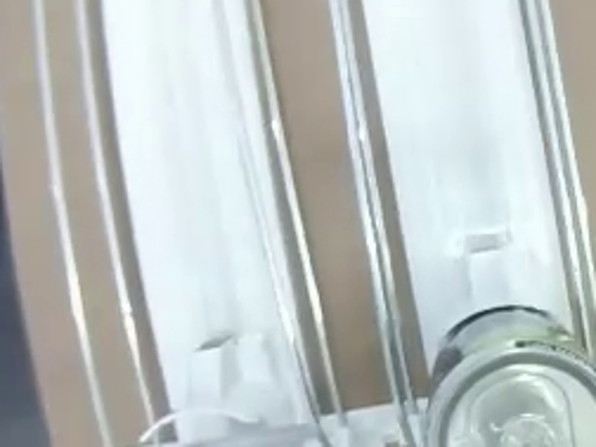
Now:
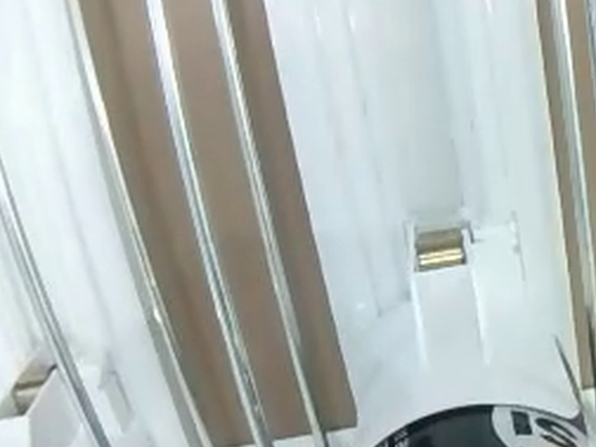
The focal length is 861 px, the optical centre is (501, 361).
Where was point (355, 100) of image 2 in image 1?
[433, 173]
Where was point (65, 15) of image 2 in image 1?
[257, 117]
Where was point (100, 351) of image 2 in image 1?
[262, 329]
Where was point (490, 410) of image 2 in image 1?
[512, 306]
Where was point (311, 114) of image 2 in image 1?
[406, 182]
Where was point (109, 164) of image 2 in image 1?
[280, 210]
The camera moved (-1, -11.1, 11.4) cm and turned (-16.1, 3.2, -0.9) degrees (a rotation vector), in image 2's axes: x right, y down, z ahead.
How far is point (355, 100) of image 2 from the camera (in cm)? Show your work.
Match in image 1: (433, 173)
Lens distortion: too large to triangulate
Depth ~ 20.7 cm
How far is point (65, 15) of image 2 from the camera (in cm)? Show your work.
Match in image 1: (257, 117)
Lens distortion: too large to triangulate
Depth ~ 18.9 cm
